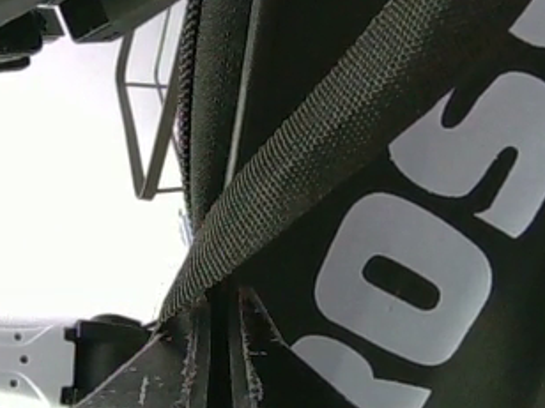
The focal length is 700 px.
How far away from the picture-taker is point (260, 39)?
0.414 feet

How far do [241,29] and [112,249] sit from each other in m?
0.778

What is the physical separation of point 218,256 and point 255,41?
40 millimetres

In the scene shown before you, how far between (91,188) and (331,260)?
69.1 centimetres

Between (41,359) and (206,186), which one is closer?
(206,186)

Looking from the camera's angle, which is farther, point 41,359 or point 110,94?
point 110,94

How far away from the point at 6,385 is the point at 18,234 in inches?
14.03

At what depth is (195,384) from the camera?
0.091 m

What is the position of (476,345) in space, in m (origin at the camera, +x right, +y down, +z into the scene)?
(0.052, 0.036, 0.181)

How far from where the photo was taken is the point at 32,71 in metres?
0.702

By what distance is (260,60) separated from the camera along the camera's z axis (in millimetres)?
128

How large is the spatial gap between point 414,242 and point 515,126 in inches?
1.43

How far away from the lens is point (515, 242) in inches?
6.90

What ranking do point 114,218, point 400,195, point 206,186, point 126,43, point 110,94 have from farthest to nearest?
point 114,218 → point 110,94 → point 126,43 → point 400,195 → point 206,186

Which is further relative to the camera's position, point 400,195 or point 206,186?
point 400,195

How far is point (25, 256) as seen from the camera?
837 mm

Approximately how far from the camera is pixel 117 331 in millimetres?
548

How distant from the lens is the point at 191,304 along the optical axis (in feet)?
0.393

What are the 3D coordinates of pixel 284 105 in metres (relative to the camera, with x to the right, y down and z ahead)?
(0.002, -0.019, 0.135)

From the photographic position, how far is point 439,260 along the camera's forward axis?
6.60 inches

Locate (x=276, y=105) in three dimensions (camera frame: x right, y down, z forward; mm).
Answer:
(1, -19, 134)

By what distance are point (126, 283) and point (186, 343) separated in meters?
0.828

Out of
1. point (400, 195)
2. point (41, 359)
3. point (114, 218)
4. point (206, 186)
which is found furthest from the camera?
point (114, 218)
